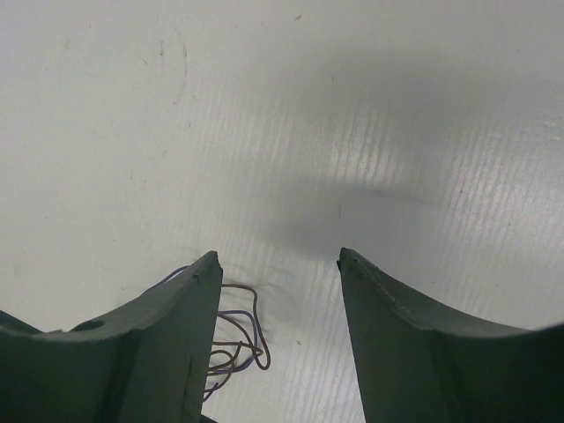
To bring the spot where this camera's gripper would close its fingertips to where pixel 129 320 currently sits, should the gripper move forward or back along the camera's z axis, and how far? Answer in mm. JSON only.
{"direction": "back", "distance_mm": 72}

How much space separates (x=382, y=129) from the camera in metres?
0.169

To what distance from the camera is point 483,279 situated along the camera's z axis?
164 mm

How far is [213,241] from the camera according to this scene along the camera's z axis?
0.698ft

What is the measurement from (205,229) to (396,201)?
0.372ft

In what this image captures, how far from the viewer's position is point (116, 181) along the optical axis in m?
0.231

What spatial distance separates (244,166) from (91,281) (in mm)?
155

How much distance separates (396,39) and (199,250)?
16.0cm

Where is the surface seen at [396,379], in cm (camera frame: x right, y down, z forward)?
(2.6, 3.8, 7.9)

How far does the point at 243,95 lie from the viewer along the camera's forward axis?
0.191 m

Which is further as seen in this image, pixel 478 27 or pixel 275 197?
pixel 275 197

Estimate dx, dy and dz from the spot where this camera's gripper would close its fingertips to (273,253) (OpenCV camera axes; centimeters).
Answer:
(-0.4, 0.4, 5.1)

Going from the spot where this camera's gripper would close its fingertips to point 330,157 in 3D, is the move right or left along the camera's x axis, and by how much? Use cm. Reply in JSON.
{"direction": "right", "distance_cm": 2.6}

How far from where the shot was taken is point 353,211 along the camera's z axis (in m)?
0.180

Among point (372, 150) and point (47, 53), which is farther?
point (47, 53)

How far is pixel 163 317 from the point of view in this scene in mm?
79

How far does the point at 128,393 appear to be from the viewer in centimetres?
6.1

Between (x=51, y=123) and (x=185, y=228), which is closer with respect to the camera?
(x=185, y=228)

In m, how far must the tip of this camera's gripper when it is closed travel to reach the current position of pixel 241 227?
0.061

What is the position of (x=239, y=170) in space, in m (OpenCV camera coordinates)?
(-0.025, -0.026, 0.199)

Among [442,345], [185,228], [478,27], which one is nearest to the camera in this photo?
[442,345]

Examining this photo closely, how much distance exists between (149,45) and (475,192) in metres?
0.200

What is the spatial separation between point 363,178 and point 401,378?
4.56 inches

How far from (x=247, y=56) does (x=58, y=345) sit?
0.178 m

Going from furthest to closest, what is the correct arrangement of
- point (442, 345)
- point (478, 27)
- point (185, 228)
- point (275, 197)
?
point (185, 228), point (275, 197), point (478, 27), point (442, 345)

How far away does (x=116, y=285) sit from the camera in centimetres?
24.7

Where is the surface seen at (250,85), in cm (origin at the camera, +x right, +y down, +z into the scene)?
(-1.8, -7.2, 18.8)
